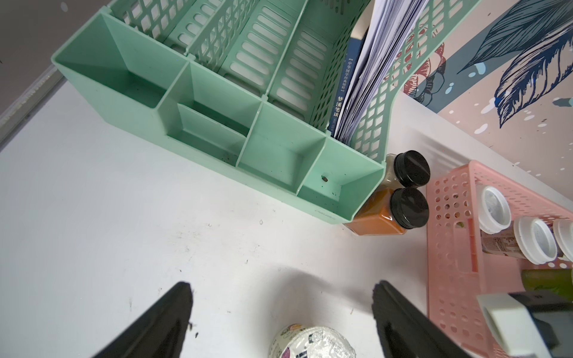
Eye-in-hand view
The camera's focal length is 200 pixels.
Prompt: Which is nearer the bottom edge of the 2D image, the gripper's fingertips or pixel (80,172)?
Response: the gripper's fingertips

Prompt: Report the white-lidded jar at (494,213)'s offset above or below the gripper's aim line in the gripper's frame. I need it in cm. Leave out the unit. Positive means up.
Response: -10

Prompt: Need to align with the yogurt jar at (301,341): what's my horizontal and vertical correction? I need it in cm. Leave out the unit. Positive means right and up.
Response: [2, -13]

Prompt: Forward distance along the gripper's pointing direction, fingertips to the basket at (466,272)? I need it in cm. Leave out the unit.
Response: 13

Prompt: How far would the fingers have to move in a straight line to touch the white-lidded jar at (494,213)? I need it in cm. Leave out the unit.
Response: 39

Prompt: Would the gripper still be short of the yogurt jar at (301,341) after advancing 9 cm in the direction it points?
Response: no

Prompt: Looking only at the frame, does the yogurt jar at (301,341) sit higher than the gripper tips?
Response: no

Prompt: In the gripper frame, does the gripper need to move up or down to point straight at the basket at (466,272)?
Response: down

